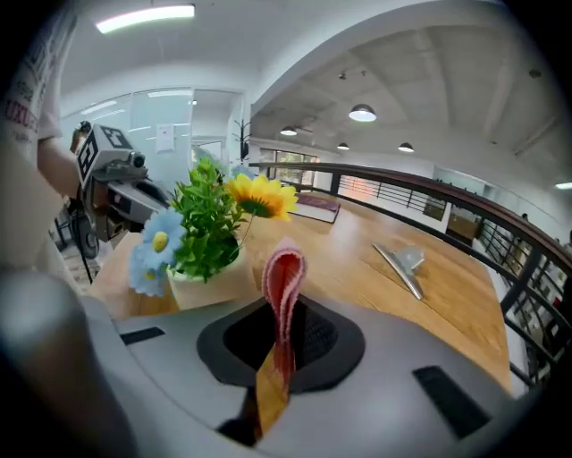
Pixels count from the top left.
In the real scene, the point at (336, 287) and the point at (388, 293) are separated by ninety-one millimetres, point to point.
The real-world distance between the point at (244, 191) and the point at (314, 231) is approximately two hundred seventy-two millimetres.
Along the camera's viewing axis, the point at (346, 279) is two hundred twelve millimetres out.
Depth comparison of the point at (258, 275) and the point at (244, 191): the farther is the point at (258, 275).
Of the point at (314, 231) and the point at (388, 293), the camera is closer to the point at (388, 293).
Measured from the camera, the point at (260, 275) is two hundred twelve millimetres away.
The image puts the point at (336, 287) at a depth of one hundred ninety-six millimetres.
